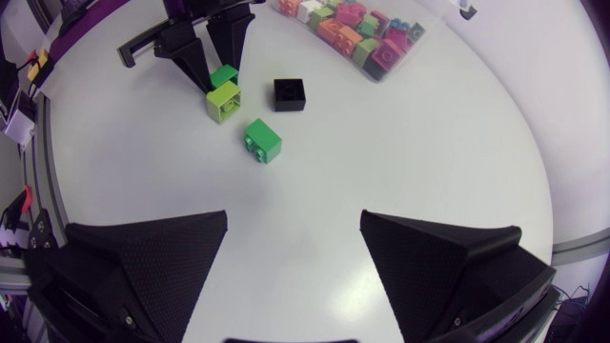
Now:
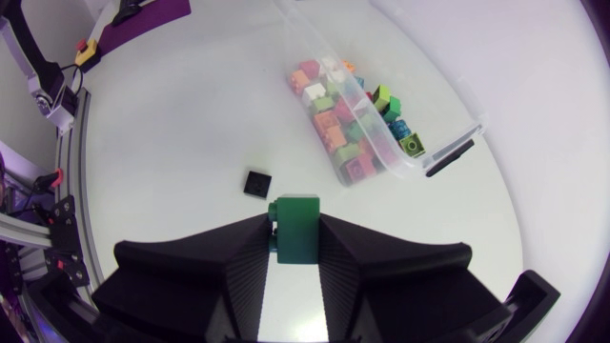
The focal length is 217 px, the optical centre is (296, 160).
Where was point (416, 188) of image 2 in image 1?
[432, 79]
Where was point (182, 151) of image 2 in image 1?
[178, 94]
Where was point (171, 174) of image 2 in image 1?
[170, 123]
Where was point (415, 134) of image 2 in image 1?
[416, 26]
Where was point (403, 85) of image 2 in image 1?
out of view
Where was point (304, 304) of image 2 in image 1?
hidden
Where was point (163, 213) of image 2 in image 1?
[171, 173]
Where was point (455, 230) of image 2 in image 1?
[478, 114]
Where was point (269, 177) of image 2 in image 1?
[299, 80]
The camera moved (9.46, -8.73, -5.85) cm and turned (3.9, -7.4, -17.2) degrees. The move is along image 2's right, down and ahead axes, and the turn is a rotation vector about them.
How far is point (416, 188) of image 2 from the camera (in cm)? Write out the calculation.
Same point in image 1: (432, 79)
Lens distortion: too large to triangulate
Depth ≈ 33.4 cm
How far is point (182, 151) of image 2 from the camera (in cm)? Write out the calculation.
Same point in image 1: (178, 94)
Lens distortion: too large to triangulate
Depth ≈ 31.3 cm
